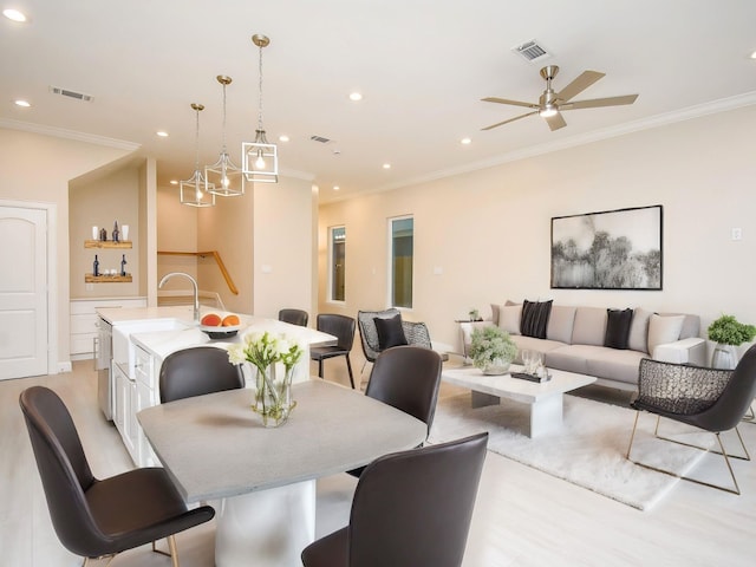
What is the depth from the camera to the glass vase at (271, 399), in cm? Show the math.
Edges: (274, 362), (274, 427)
Actual size parallel to the image plane ≈ 24.7 cm
Size in the image = 427 − 362 = 65 px
Focal length ≈ 410 px
Depth = focal length × actual size / size in the image = 410 × 24.7 / 65 = 155.8 cm
